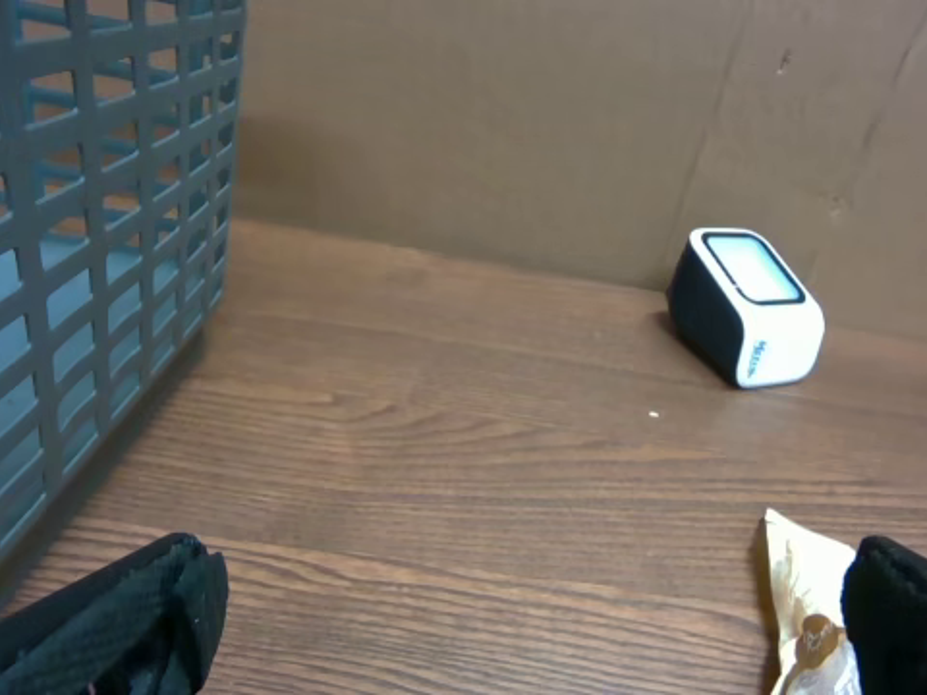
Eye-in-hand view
Prompt: What is the current distance between the fingertips and the tan packet? Reply in plain English.
Response: The gap is 0.259 meters.

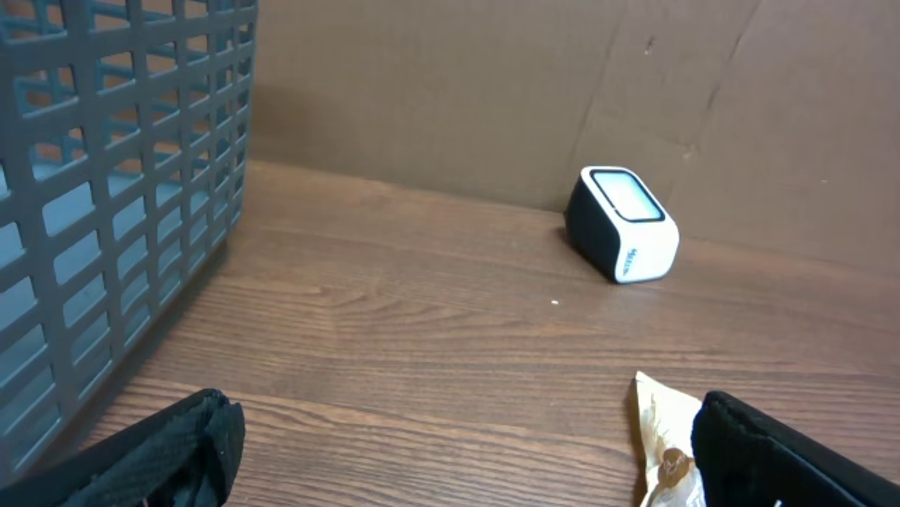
Prompt: What is the current distance between the fingertips and the tan packet? Reply in plain English.
Response: The gap is 0.259 meters.

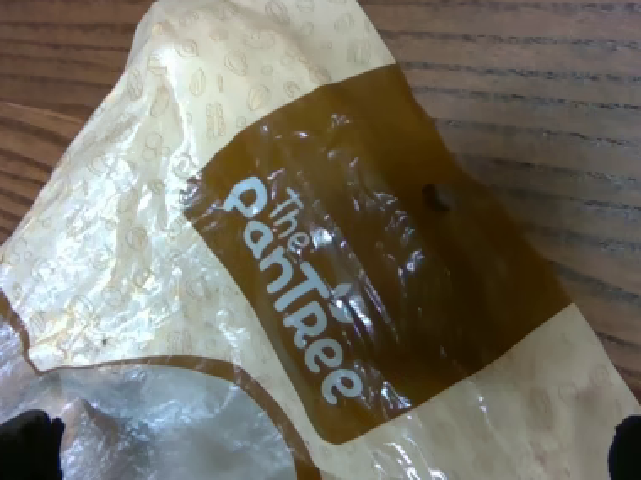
Prompt: What is the current distance between the fingertips and the crinkled snack bag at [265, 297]? Reply in plain English.
Response: The gap is 0.042 meters.

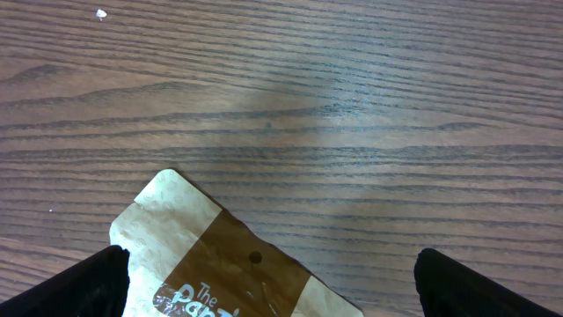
Prompt: What is the current distance between the fingertips and the crinkled snack bag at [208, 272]? Reply in plain English.
Response: The gap is 0.080 meters.

